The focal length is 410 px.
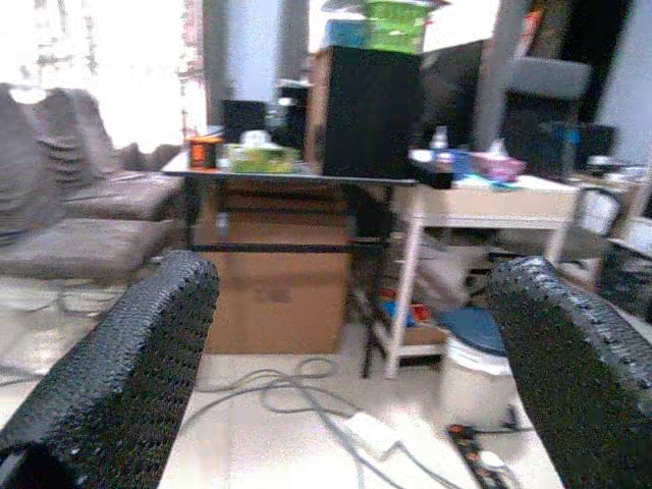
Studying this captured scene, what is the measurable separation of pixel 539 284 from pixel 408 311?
1.429 m

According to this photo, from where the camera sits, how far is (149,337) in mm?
64

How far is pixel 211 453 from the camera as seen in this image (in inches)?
42.03

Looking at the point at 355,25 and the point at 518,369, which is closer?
the point at 518,369

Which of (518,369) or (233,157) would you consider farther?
(233,157)

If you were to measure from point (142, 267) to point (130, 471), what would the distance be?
4.198ft

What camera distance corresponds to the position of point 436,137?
1276mm

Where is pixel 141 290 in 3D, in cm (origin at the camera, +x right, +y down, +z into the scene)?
(-3.5, 1.0, 7.7)

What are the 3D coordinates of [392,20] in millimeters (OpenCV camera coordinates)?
(169, -562, 1051)

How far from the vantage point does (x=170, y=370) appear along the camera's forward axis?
7.3 centimetres

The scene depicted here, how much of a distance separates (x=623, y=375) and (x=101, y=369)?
76mm

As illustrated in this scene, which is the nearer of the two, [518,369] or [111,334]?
[111,334]

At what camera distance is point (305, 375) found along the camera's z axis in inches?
54.05

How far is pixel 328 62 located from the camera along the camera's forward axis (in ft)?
3.398

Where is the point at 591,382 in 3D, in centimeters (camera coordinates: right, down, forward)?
(4.3, 2.3, 6.6)

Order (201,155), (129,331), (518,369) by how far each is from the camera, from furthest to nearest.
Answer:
1. (201,155)
2. (518,369)
3. (129,331)

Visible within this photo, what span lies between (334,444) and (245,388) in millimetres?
339

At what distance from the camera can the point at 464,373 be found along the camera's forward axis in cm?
116.3

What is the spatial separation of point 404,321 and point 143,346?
1.328m

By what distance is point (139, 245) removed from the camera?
125.8 cm

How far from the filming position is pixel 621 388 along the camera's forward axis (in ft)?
0.199

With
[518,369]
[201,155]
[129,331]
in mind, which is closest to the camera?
[129,331]
